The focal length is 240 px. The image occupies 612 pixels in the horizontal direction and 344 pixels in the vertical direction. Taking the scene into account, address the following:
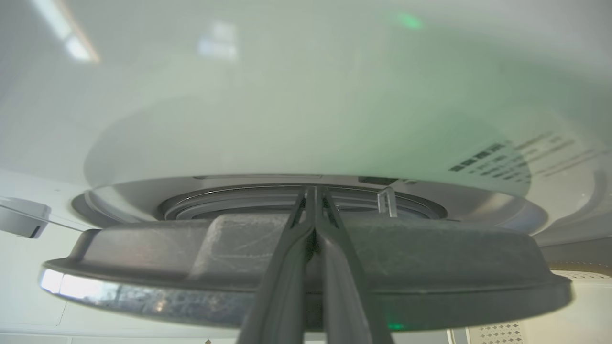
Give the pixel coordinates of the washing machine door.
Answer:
(430, 272)

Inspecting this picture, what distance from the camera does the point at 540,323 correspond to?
359mm

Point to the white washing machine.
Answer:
(287,96)

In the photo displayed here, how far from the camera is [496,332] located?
0.375 meters
